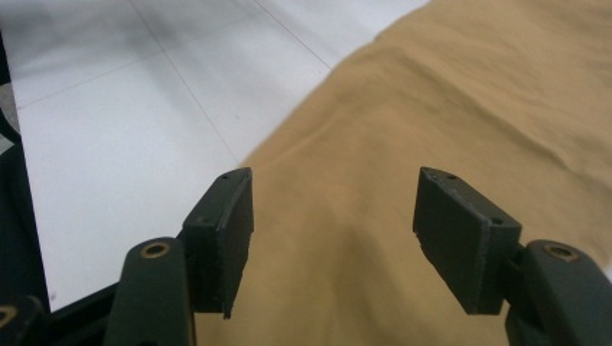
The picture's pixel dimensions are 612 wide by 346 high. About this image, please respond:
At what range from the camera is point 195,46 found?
248 millimetres

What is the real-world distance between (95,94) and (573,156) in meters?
0.303

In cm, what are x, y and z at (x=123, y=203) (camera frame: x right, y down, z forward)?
(-10.2, 1.8, 17.4)

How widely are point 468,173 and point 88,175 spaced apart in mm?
215

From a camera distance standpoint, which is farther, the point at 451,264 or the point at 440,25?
the point at 440,25

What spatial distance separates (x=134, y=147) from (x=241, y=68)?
0.304ft

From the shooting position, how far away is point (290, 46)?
0.243 m

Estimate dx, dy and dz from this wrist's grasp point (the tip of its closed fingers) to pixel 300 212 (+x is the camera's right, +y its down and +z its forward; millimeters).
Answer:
(-11, 15, 53)

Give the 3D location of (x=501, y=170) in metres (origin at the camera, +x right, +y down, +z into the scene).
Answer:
(0.103, -0.001, 0.164)

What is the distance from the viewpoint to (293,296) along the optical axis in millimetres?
142

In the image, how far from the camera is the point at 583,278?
0.056 meters

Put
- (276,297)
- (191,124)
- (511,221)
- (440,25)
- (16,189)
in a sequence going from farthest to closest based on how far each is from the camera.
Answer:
(16,189) > (440,25) > (191,124) > (276,297) > (511,221)

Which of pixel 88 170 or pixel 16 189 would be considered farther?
pixel 16 189

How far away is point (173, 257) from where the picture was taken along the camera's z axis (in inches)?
2.48

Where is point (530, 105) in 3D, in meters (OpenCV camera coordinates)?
(0.134, -0.040, 0.185)

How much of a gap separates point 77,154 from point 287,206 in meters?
0.139

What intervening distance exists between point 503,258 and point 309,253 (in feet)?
0.313

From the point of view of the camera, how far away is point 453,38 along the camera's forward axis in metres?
0.219

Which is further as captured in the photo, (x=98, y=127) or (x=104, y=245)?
(x=98, y=127)

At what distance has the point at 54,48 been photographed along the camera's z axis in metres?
0.254

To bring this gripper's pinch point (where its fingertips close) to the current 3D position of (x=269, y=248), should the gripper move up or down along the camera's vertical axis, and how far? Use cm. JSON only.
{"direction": "down", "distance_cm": 3.1}

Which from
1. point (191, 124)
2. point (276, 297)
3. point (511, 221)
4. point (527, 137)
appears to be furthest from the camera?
point (191, 124)

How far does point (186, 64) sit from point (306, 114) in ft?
0.357

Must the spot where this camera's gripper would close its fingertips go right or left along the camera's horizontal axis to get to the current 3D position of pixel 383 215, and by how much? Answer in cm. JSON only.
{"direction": "right", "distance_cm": 3.1}

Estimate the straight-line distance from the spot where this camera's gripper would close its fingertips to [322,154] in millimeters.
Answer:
73

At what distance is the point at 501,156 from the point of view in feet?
0.549

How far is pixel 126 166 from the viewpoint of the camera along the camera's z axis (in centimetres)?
18.8
